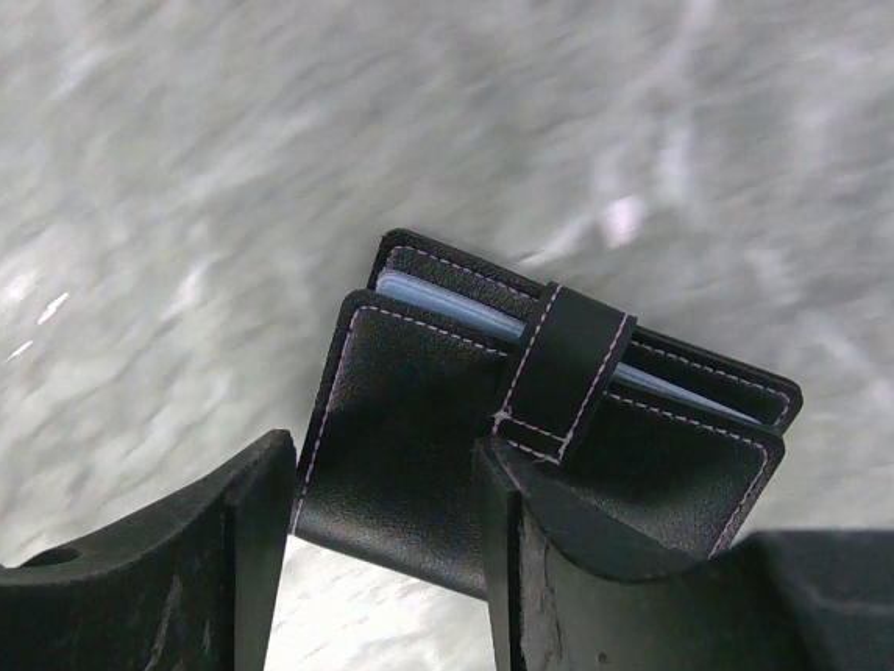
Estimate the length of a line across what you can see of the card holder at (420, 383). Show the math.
Physical size ≈ 10.4 cm
Opposite edges: (325, 374), (740, 524)
Size in pixels = √((740 − 325)² + (524 − 374)²) = 441 px
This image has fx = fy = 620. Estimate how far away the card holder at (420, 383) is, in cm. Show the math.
Distance = focal length × physical size ÷ size in pixels = 620 × 10.4 ÷ 441 = 14.6 cm
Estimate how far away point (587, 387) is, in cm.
13.8
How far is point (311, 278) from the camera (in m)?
0.155
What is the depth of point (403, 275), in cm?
14.6
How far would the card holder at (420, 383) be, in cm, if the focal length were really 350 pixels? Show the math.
Distance = focal length × physical size ÷ size in pixels = 350 × 10.4 ÷ 441 = 8.3 cm
